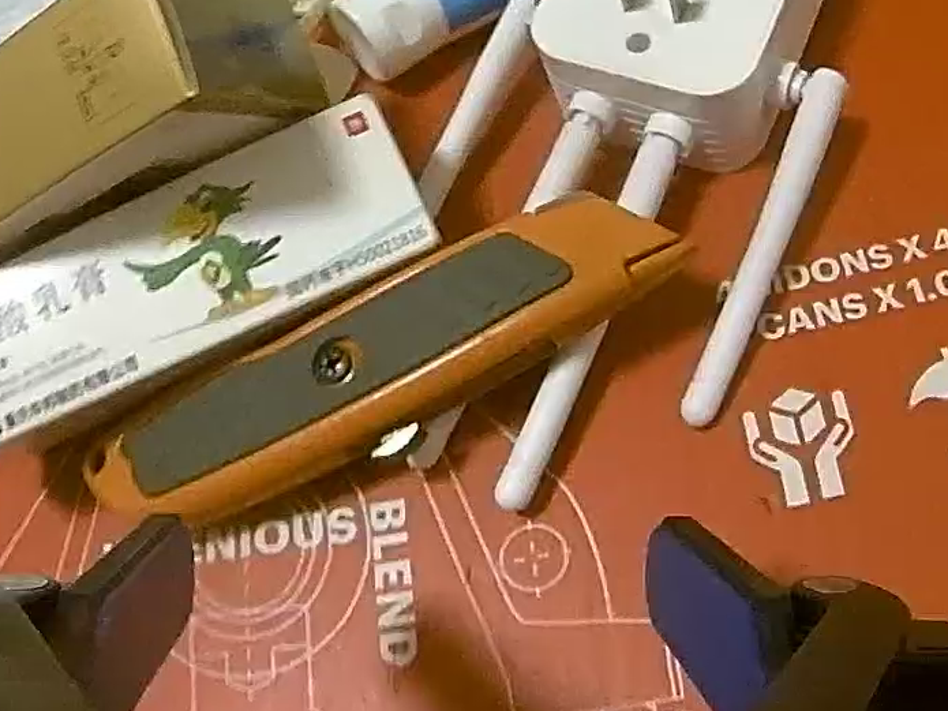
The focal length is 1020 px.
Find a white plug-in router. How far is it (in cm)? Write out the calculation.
Pixel: (675, 21)
Opposite edges: (541, 55), (822, 162)
Size in the image = sqrt((822 - 541)**2 + (162 - 55)**2) = 301 px
True size ~ 6.9 cm
Distance from the camera = focal length * true size / size in the image = 1020 * 6.9 / 301 = 23.4 cm
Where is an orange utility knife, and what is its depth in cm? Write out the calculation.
Pixel: (501, 298)
Opposite edges: (354, 299), (418, 422)
Size in the image = sqrt((418 - 354)**2 + (422 - 299)**2) = 139 px
True size ~ 3.0 cm
Distance from the camera = focal length * true size / size in the image = 1020 * 3.0 / 139 = 22.0 cm
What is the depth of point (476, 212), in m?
0.256
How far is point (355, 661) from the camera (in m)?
0.210
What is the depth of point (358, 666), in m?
0.209
